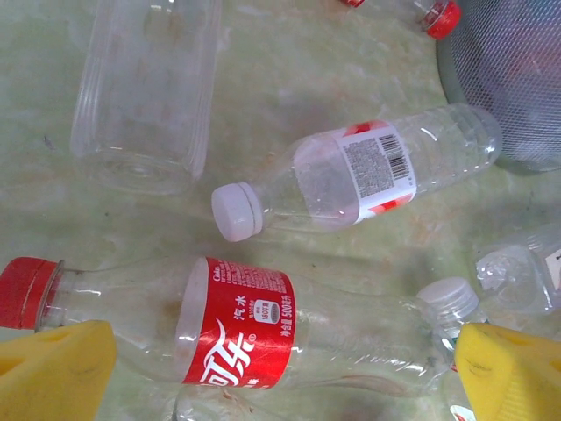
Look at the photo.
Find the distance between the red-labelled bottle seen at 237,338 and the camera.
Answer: 15.4 cm
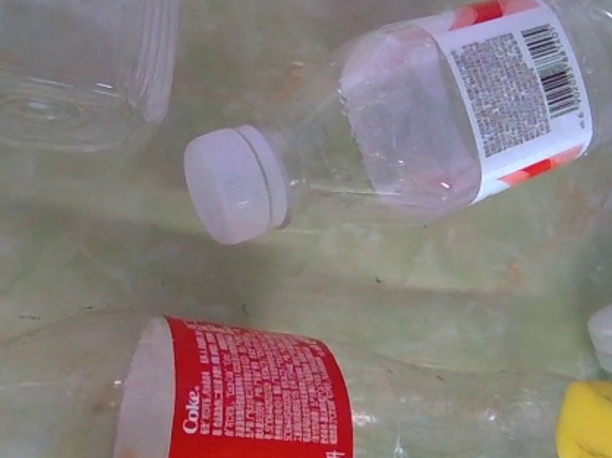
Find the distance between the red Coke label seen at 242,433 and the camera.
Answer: 13.0 cm
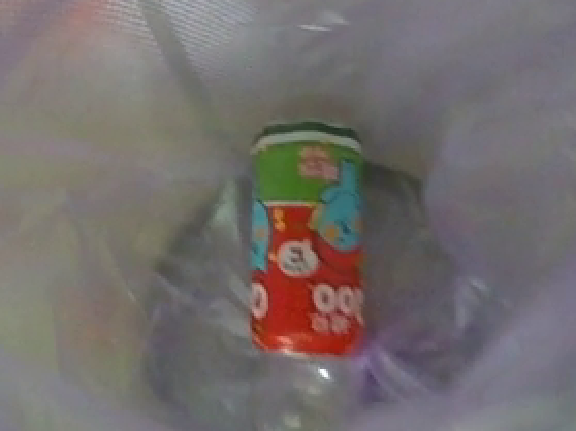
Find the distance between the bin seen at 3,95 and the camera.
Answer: 30.2 cm
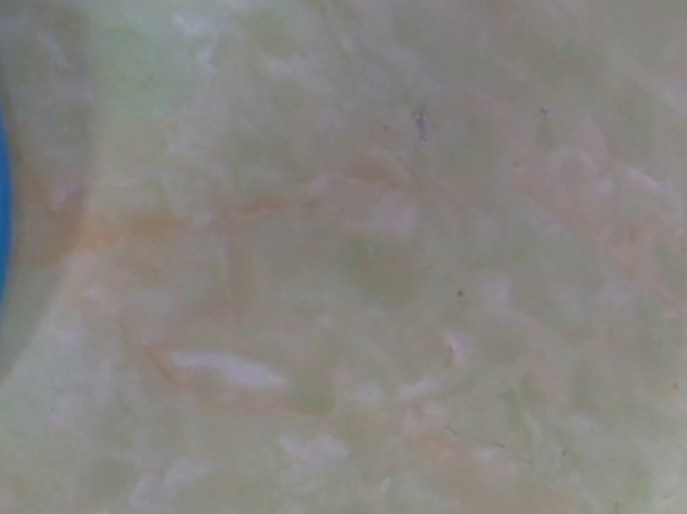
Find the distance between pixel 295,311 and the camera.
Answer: 20.3 cm
